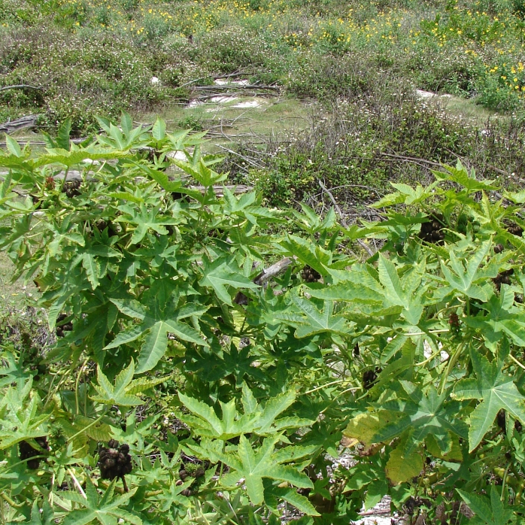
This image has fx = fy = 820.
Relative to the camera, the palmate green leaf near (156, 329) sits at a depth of 1.9 meters.
